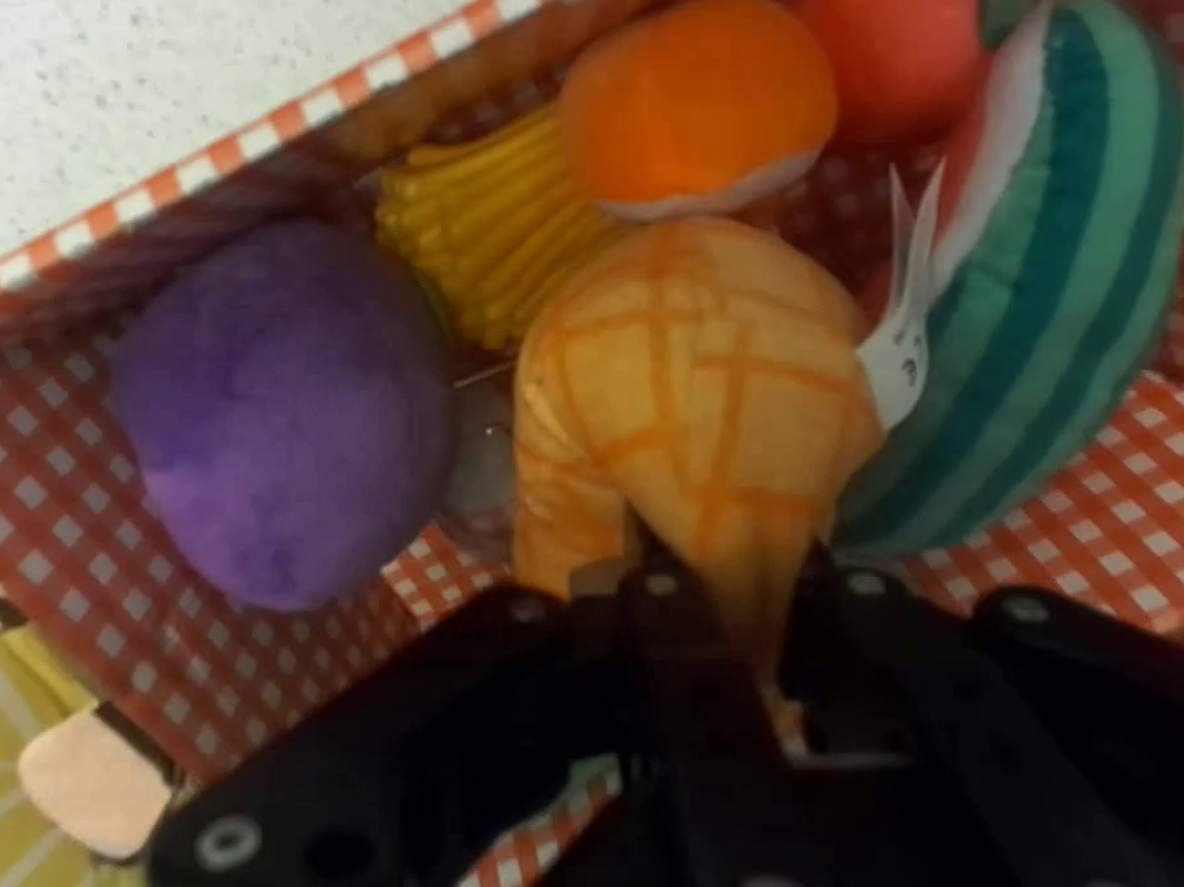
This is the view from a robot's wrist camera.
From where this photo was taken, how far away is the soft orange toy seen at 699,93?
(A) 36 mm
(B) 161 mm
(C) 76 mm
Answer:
B
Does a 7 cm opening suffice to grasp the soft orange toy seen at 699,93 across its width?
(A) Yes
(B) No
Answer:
A
